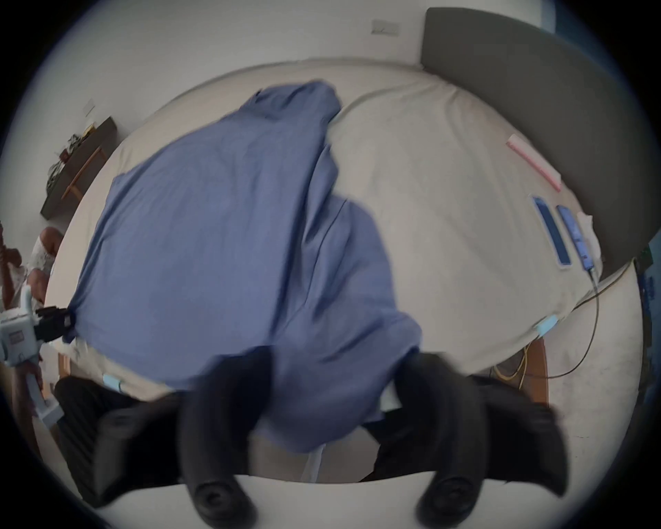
Query: Could you estimate how far the spot at pixel [380, 137] is from the camera, in m? A rough figure will do.
Result: 0.27
Query: which of the spot at pixel [380, 104] and the spot at pixel [195, 278] does the camera see from farther away
Result: spot at pixel [380, 104]
Query: What's the distance from my viewpoint to the spot at pixel [310, 132], in m? A rough figure will do.
Result: 0.27
Query: How much distance separates the camera from the spot at pixel [273, 216], in m? A rough figure will do.
Result: 0.21
Query: I'd like to know which is nearer the camera: the spot at pixel [306, 211] or the spot at pixel [272, 149].
Result: spot at pixel [306, 211]
